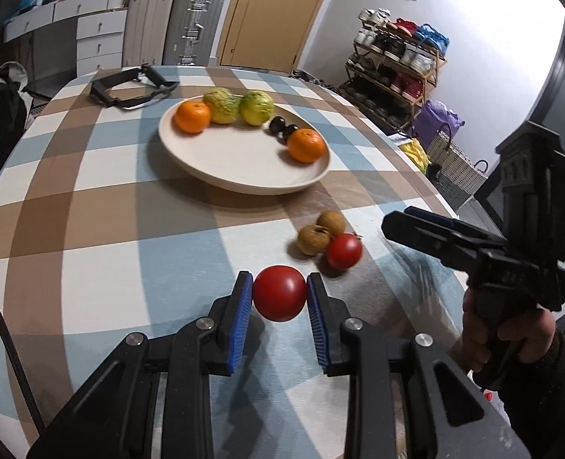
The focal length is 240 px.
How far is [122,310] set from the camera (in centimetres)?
11.8

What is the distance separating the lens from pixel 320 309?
0.093 meters

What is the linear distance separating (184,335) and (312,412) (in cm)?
10.5

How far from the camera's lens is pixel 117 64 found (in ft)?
3.231

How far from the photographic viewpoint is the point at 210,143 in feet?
0.793

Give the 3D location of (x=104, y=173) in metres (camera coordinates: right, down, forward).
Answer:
(-0.170, -0.051, 0.174)

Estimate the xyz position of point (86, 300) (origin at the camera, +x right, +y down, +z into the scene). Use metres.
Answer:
(-0.128, 0.049, 0.110)

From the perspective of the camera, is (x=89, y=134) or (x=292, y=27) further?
(x=292, y=27)

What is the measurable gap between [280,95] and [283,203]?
12.40 inches

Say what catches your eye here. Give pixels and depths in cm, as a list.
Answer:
- red tomato (280, 298): 11.3 cm
- shoe rack (397, 66): 122.2 cm

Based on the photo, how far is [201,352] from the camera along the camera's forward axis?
0.223ft

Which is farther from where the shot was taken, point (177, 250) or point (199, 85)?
point (199, 85)

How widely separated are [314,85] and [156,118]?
471 mm

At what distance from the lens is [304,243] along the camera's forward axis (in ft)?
0.593

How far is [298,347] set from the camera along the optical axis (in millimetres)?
143

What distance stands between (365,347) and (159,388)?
0.351ft

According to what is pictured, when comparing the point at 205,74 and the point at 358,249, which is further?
the point at 205,74

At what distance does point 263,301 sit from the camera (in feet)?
0.378
